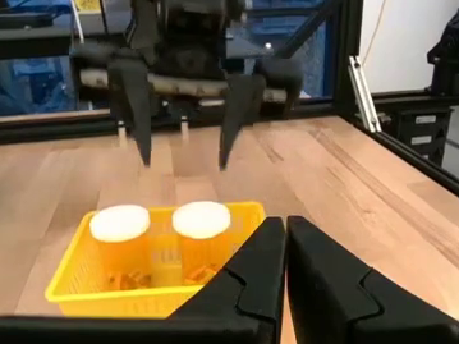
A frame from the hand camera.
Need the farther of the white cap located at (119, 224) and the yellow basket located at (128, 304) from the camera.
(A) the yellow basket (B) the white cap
(B)
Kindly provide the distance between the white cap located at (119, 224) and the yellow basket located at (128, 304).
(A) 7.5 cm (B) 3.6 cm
(A)
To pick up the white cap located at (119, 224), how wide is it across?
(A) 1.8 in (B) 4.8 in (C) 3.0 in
(A)
